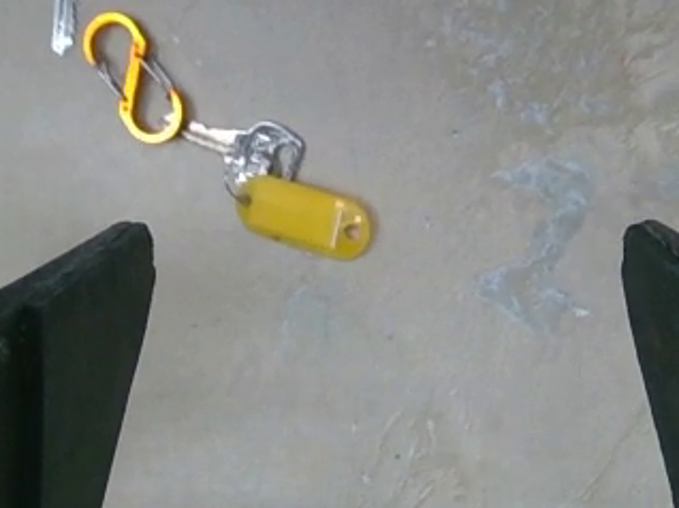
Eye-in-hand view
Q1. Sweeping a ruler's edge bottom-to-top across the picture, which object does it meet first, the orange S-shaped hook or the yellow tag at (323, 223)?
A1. the yellow tag

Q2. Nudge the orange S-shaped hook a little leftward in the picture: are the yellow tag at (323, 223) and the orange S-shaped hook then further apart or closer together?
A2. further apart

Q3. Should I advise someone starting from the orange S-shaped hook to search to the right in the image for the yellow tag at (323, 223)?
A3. yes

